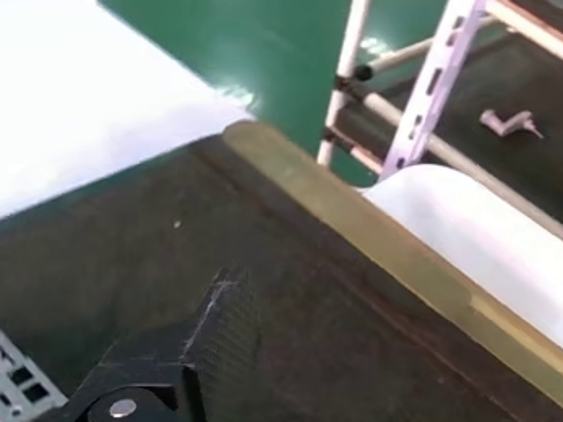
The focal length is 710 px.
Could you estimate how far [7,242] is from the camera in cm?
42.6

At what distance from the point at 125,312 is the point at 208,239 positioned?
7.3 cm

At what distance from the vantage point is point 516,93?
4.725 feet

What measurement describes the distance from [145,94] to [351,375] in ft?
1.44

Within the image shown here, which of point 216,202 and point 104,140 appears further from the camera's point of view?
point 104,140

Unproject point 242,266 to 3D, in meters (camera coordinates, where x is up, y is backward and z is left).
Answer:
(-0.034, -0.439, 0.021)

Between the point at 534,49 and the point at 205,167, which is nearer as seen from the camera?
the point at 205,167

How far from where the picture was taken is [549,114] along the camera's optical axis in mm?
1418

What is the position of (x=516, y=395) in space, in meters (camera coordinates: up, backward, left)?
(-0.109, -0.396, -0.138)

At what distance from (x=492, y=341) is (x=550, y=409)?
2.19 inches

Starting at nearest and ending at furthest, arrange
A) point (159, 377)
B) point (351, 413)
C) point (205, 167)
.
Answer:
point (159, 377)
point (351, 413)
point (205, 167)

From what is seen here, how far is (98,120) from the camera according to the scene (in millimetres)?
706

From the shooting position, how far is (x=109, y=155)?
2.209 feet

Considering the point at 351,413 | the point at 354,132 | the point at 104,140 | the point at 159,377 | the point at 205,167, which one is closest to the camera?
the point at 159,377

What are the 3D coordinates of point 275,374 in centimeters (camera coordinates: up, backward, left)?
(-8.9, -38.9, 0.3)

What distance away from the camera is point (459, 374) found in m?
0.40

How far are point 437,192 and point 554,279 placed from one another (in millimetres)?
123

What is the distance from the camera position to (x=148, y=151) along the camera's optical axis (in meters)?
0.69

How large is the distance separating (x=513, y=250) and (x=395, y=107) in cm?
72.8

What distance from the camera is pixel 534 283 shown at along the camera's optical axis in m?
0.54

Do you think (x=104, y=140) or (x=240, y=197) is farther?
(x=104, y=140)

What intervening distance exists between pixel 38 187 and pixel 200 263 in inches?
9.85

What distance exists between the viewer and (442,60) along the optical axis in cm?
54.4
